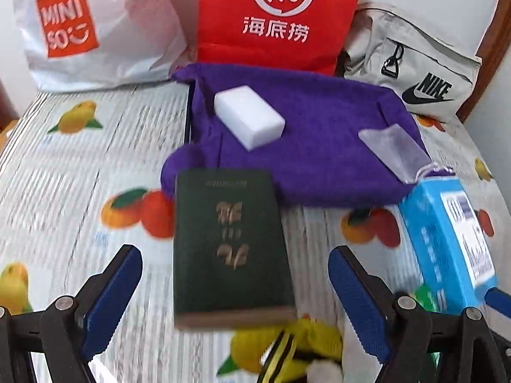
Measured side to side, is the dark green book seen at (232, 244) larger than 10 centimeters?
No.
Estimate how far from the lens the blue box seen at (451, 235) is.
20.2 centimeters, roughly.
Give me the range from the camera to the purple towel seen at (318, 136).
I'd estimate 33.6 centimeters.
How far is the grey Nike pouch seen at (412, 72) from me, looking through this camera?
Close to 36.1 centimeters.
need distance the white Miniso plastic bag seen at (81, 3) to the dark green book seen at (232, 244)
It's about 29.7 centimeters.
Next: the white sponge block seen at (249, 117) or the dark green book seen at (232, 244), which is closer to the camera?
The nearer one is the dark green book.
